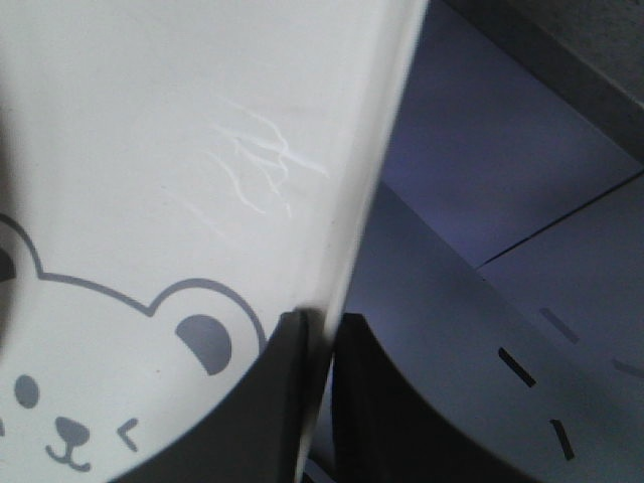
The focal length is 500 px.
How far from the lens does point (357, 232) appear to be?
0.115m

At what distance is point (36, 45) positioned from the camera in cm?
13.2

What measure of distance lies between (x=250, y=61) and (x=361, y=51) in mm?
27

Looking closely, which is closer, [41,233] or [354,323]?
[354,323]

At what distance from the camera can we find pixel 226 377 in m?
0.134

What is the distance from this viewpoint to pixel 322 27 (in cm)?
11.5

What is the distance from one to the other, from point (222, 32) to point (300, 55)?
0.020 m

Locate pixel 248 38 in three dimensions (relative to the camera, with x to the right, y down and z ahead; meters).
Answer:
(-0.018, -0.045, 0.120)

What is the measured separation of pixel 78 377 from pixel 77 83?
3.29 inches

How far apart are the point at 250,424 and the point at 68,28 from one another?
0.371 feet

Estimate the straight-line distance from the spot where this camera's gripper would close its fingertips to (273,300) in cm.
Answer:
1.8

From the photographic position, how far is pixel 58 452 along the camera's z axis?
153 mm

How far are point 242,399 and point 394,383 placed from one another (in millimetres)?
26

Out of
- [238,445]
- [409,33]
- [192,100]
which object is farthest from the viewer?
[192,100]

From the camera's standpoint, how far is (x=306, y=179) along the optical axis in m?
0.120

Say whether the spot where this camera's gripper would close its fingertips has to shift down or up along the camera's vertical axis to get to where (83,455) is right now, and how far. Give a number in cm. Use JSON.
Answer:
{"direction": "down", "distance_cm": 3.9}

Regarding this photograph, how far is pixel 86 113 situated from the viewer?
5.25 inches

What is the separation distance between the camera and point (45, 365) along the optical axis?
14.9 centimetres

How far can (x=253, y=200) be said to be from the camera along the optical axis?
0.409ft

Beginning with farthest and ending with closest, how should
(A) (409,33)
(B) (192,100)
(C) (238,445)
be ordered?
(B) (192,100) → (A) (409,33) → (C) (238,445)

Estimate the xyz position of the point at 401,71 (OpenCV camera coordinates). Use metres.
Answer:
(0.017, -0.033, 0.107)

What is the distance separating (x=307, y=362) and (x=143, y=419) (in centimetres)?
7.0

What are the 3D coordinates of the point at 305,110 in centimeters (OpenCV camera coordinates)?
(-0.4, -2.8, 11.9)

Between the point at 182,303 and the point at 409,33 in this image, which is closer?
the point at 409,33

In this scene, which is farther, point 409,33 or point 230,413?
point 409,33

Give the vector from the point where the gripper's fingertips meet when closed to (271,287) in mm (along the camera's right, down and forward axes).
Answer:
(-13, -15, 6)

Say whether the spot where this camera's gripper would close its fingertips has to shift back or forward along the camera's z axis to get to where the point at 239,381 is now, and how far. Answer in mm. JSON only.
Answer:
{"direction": "back", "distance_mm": 36}
